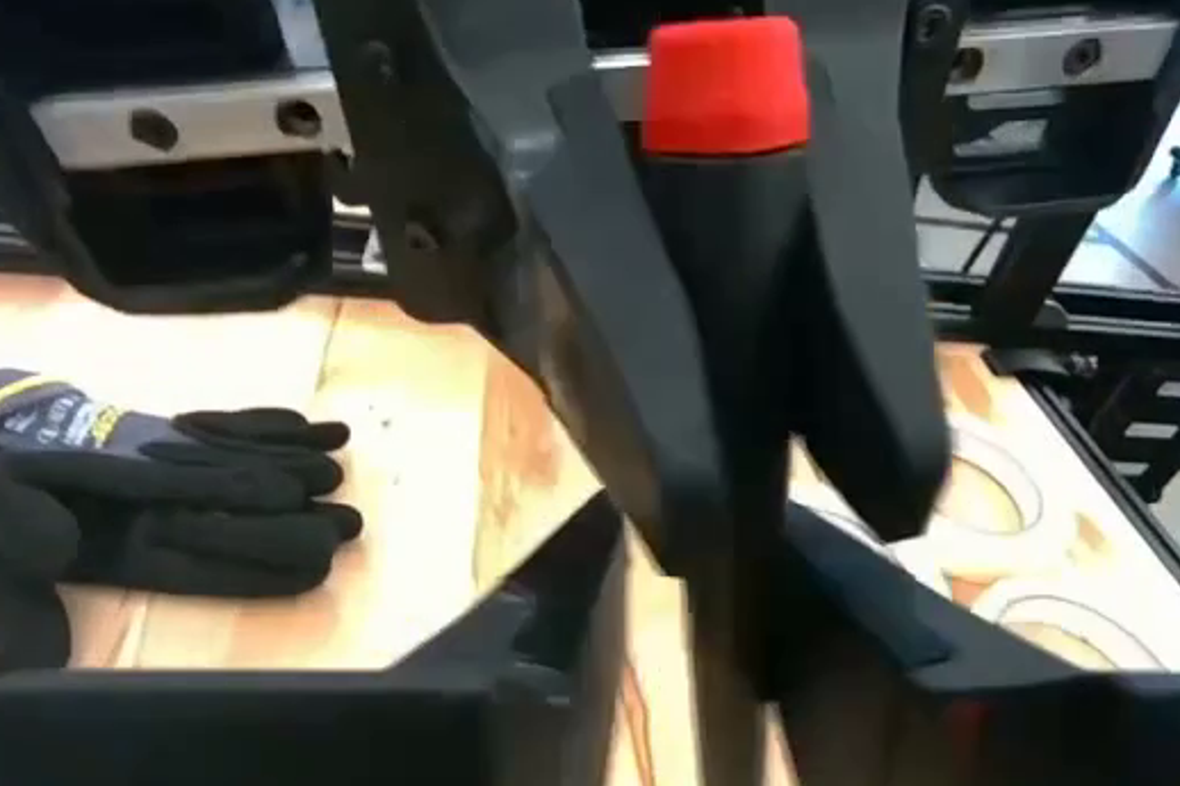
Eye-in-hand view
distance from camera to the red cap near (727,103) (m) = 0.060
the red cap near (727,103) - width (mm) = 13
